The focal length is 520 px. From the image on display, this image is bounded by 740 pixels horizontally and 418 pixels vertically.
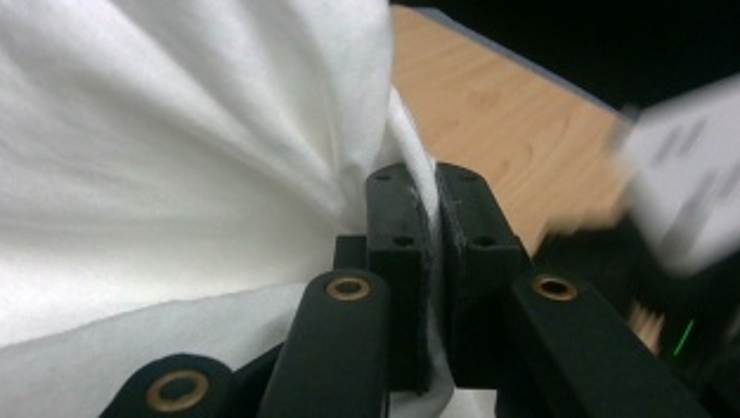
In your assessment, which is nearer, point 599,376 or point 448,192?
point 599,376

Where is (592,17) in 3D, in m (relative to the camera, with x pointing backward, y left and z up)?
(-1.019, -0.450, 0.388)

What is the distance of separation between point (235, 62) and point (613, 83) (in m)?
1.07

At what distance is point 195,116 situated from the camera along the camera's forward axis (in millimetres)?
139

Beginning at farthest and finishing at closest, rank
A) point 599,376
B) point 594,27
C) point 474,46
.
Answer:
point 594,27 > point 474,46 > point 599,376

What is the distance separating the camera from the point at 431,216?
9.8 cm

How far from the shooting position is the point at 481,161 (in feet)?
1.29

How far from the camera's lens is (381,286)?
73 millimetres

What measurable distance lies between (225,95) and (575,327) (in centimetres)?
11.0

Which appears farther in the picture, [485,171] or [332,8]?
[485,171]

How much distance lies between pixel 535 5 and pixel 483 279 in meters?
1.16

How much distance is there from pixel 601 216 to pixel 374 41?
28.4 cm

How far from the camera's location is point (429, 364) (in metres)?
0.09

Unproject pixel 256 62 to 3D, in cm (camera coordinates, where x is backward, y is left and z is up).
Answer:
(-14.0, 3.1, 4.0)

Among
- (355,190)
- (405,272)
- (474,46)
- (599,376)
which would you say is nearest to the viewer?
(599,376)

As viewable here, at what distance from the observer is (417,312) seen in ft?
0.27

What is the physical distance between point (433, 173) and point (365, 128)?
0.081 feet

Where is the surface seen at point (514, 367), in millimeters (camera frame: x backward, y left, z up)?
(-75, -21, -23)

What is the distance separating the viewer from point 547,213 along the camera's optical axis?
1.181 feet

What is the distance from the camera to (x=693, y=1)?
874 millimetres

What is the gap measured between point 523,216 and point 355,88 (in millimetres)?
252

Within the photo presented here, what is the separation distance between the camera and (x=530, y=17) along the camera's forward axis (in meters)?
1.11

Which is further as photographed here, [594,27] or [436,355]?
[594,27]
